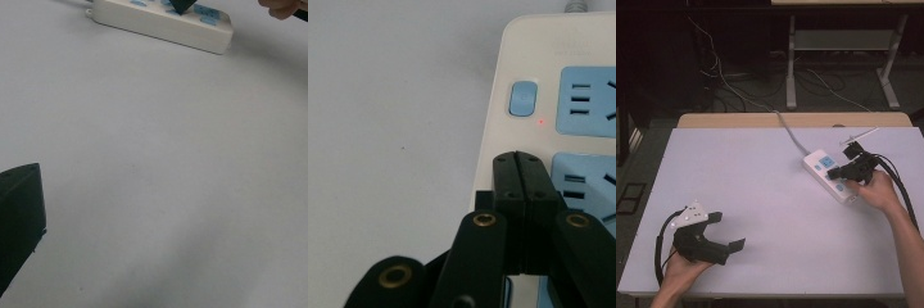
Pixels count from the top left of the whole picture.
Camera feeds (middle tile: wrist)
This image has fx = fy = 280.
What's the grasp width for the blue switch at (523, 98)?
0.4in
distance from camera to the blue switch at (523, 98)?
5.0in
The power strip at (572, 44) — depth?
5.1in
